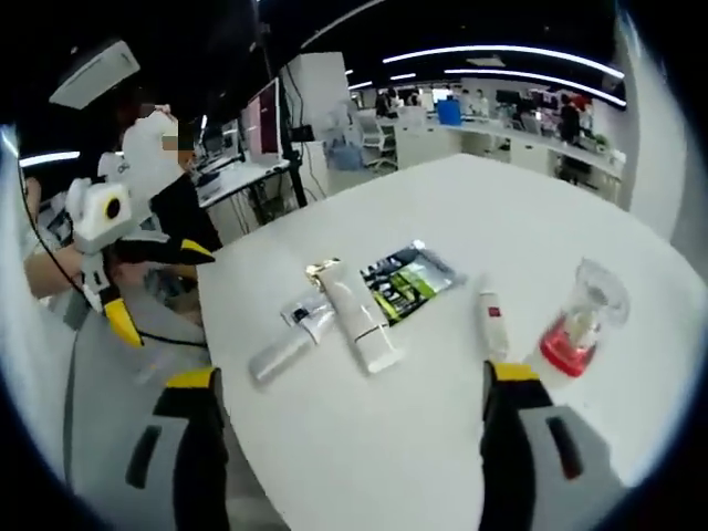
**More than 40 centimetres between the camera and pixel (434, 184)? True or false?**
true

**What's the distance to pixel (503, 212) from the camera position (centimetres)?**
The camera is 44.2 centimetres from pixel (503, 212).

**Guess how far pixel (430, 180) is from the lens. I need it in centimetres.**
65.5 centimetres from the camera.

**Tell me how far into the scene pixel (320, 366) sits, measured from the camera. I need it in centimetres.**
It's roughly 24.1 centimetres from the lens.

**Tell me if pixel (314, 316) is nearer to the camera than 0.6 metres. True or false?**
true

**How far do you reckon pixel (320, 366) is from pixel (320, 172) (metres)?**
roughly 2.206 metres

